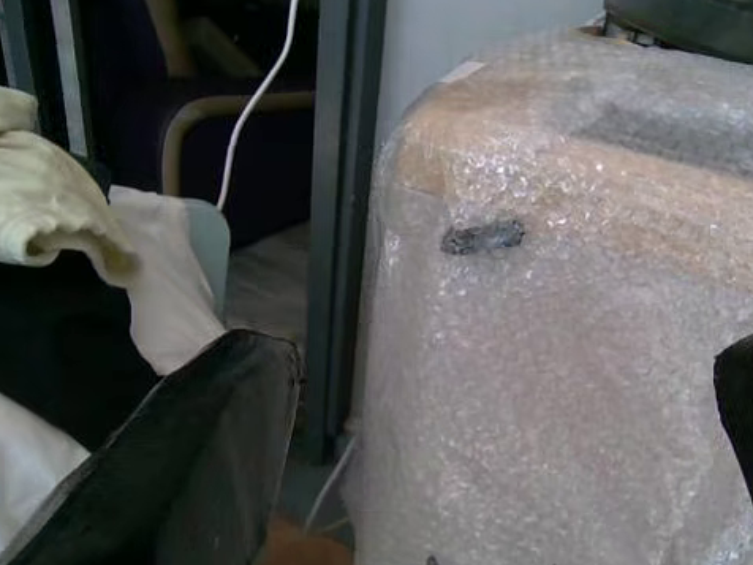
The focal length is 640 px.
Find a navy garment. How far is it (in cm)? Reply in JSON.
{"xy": [40, 331], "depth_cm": 37.2}
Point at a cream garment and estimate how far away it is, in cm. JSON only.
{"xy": [29, 203], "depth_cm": 38.9}
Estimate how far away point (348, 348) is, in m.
1.15
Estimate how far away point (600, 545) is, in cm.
39.9
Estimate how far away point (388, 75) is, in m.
0.97
